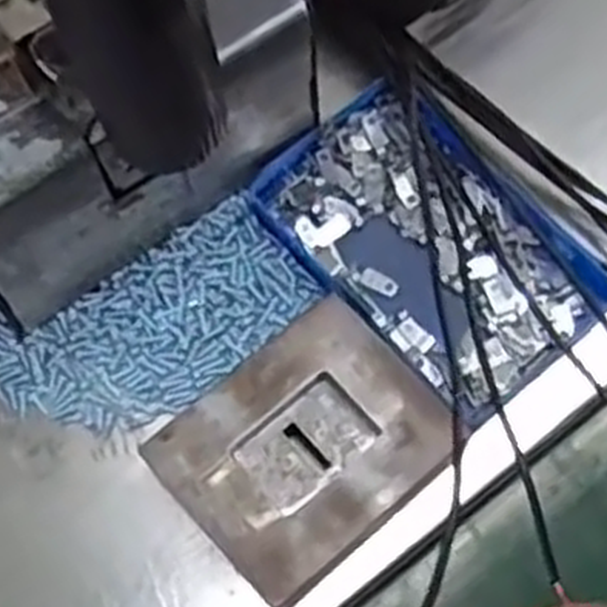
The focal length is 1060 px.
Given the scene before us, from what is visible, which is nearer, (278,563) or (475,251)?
(278,563)

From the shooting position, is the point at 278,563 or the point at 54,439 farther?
the point at 54,439

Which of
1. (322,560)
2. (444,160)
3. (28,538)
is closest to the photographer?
(322,560)

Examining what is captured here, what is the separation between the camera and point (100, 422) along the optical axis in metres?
0.346

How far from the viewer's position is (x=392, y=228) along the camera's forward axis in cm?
36.7

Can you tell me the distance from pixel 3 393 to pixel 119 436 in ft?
0.139

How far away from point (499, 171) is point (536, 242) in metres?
0.028

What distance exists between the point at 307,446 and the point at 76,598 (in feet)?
0.283

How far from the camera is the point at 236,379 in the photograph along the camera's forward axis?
0.329m

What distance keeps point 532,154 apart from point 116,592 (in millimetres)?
198

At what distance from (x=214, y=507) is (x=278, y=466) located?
0.079ft

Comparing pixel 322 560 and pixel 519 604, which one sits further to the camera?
pixel 519 604

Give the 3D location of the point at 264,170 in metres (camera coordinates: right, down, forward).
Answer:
(-0.013, -0.046, 0.372)

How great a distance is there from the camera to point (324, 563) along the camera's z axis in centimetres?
30.4

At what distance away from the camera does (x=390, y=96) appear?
0.374 metres

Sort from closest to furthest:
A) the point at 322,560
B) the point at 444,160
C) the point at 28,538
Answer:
the point at 322,560
the point at 28,538
the point at 444,160

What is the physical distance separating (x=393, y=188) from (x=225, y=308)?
72 mm

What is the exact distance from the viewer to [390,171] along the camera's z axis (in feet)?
1.219

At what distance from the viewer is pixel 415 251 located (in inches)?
14.31

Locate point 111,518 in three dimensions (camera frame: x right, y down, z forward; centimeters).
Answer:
(-6.1, 6.8, 33.5)

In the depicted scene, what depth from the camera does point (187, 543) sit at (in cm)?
33.2

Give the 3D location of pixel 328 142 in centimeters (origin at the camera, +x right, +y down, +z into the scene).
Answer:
(0.9, -5.6, 37.5)

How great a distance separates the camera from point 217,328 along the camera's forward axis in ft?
1.167
